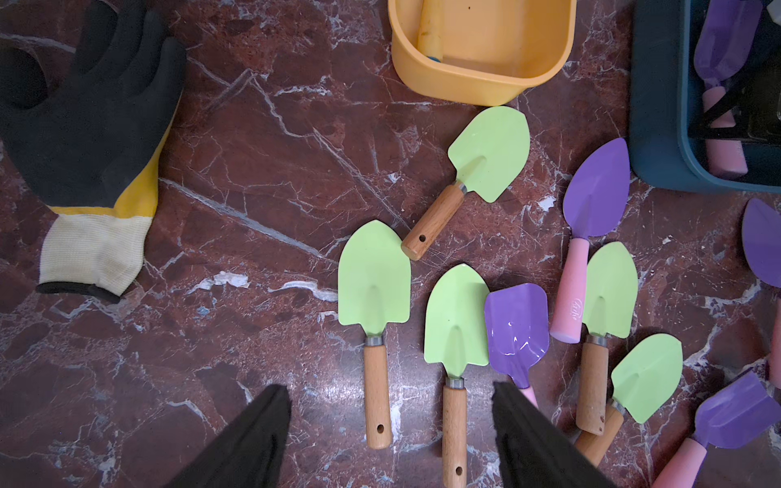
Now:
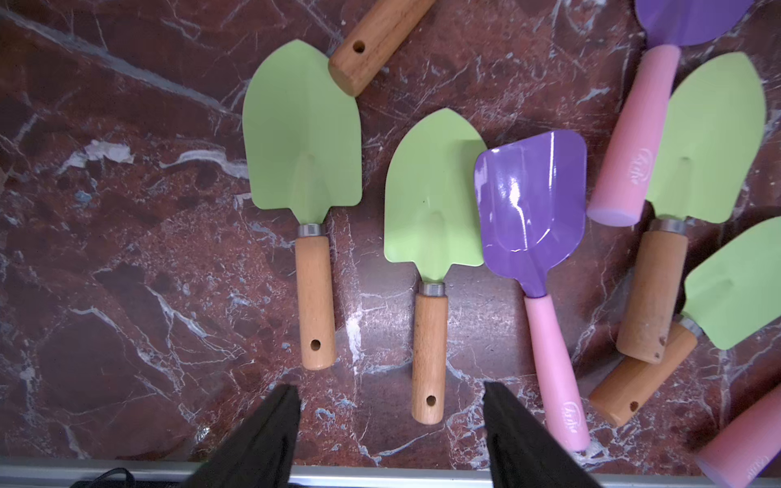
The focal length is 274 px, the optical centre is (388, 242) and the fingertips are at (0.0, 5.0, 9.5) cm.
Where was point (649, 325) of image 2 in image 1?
[593, 407]
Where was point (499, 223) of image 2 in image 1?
[497, 337]
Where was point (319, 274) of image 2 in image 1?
[382, 373]
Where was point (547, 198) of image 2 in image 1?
[526, 322]
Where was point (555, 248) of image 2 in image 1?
[532, 353]
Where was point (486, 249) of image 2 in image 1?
[490, 354]
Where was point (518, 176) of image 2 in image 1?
[509, 309]
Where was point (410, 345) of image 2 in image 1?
[437, 426]
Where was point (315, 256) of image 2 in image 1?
[379, 360]
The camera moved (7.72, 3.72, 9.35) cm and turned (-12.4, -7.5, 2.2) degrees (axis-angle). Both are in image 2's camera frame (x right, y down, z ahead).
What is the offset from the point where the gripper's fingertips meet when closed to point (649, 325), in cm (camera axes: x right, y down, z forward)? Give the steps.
Match in image 1: (593, 407)
Lens distortion: small, but non-square pixels can throw off triangulation
Depth by eye ≈ 17.3 cm
Right of the camera ≈ 16.6 cm
Down from the camera ≈ 4.9 cm
Offset = (right, down, depth) - fingertips = (16.6, 4.9, 17.3) - (0.0, 5.0, 9.5) = (16.6, -0.1, 7.8) cm
Between the fingers? no
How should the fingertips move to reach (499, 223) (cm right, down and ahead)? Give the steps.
Match in image 1: (497, 337)
Lens distortion: small, but non-square pixels can throw off triangulation
Depth by eye ≈ 17.6 cm
Right of the camera = (x - centre x) × depth / focal length = (499 - 388) × 17.6 / 274 = 7.1 cm
Down from the camera = (y - centre y) × depth / focal length = (223 - 242) × 17.6 / 274 = -1.2 cm
Offset = (right, down, depth) - fingertips = (7.1, -1.2, 17.6) - (0.0, 5.0, 9.5) = (7.1, -6.2, 8.1) cm
Between the fingers? no
